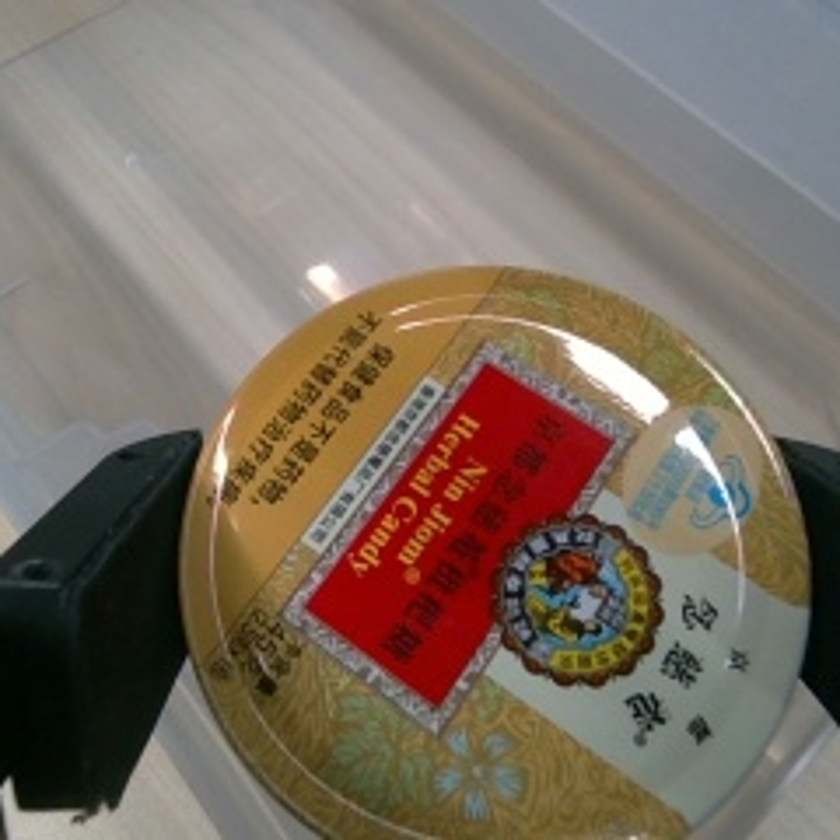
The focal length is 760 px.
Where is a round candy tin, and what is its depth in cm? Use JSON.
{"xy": [498, 561], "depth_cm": 7.2}
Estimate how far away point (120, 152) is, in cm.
26.8
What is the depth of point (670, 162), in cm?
26.6
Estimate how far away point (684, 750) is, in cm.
6.6
